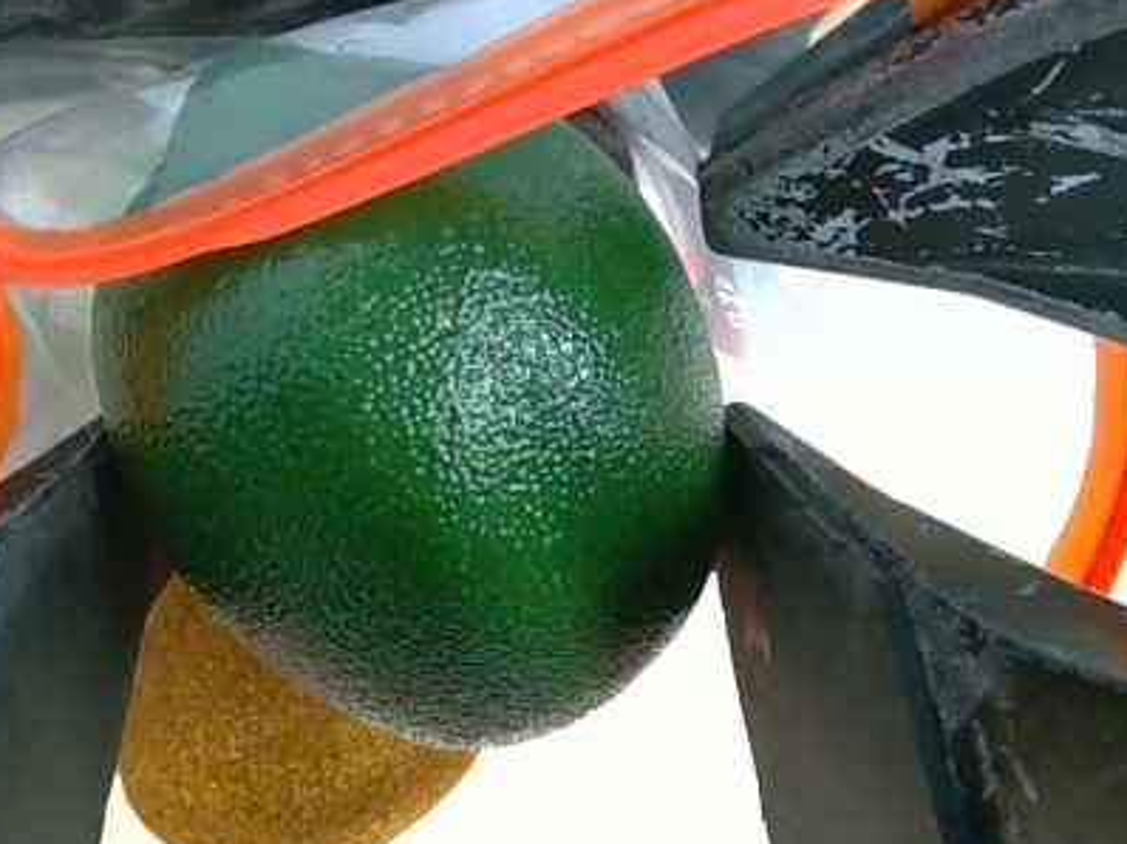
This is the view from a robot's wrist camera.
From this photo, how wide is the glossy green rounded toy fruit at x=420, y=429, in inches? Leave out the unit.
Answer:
2.5
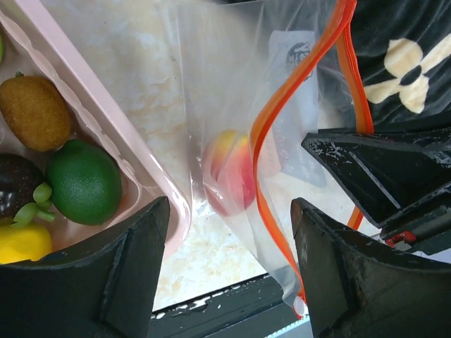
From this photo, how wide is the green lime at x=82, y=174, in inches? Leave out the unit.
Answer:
3.2
